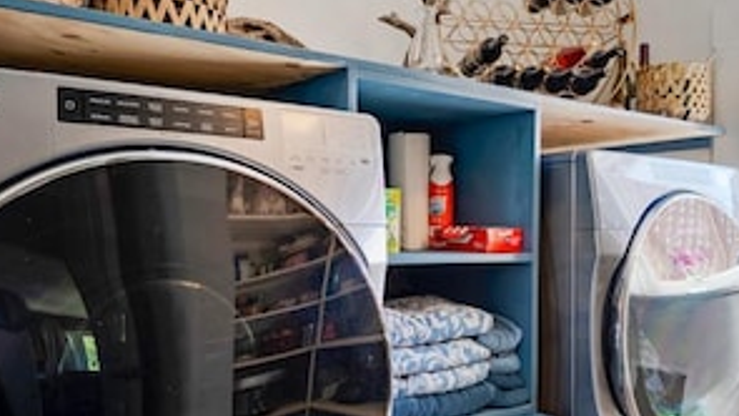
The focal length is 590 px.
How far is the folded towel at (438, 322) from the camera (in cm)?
131.6
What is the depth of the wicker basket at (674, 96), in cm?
183.6
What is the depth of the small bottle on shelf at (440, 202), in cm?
145.9
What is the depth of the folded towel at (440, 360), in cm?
127.4
